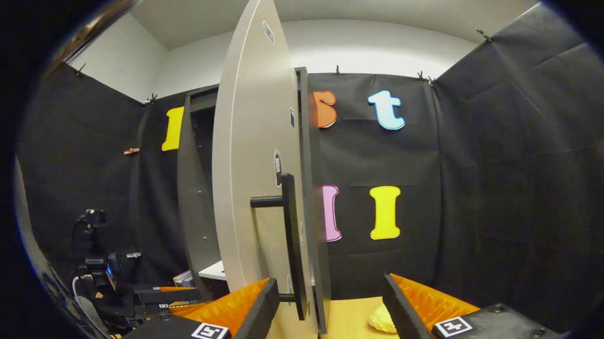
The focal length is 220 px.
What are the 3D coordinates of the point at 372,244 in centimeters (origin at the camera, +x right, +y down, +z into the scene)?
(36.1, 44.0, 97.6)

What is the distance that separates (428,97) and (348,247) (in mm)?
1110

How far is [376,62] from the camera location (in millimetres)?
1234

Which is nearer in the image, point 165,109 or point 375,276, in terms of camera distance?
point 375,276

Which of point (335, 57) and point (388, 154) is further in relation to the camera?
point (335, 57)

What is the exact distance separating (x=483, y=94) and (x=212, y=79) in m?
1.581

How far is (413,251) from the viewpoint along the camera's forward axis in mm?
947

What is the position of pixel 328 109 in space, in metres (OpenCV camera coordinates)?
(0.133, -0.368, 1.086)

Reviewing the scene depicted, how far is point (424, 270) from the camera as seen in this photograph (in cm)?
92.0

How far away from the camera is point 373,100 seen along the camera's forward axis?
1075 mm

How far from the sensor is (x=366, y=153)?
1.041 m

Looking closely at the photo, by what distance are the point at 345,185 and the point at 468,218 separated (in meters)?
0.672

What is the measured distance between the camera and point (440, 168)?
0.994 m

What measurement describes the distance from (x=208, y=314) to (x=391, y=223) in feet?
3.486

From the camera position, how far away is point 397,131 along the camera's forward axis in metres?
1.040

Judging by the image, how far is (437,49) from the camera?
1.255 meters

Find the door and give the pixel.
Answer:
(249,159)

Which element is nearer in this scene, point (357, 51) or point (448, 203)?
point (448, 203)
